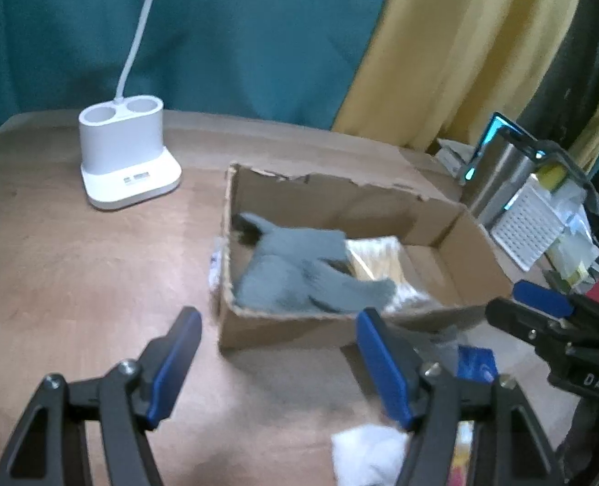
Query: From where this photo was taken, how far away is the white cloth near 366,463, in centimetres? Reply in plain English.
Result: The distance between the lens and the white cloth near 366,463 is 12.2 cm.
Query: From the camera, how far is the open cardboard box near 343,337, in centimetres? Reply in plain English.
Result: Seen from the camera, the open cardboard box near 343,337 lies at a depth of 17.4 cm.
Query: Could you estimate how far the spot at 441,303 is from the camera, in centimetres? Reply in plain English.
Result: In camera coordinates, the spot at 441,303 has a depth of 26.1 cm.
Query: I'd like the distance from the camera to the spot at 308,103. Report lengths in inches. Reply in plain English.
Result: The spot at 308,103 lies at roughly 16.5 in from the camera.
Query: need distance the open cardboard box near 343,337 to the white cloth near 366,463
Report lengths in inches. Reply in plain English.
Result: The distance separating the open cardboard box near 343,337 and the white cloth near 366,463 is roughly 3.3 in.
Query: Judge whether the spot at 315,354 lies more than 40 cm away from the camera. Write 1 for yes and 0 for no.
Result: 0
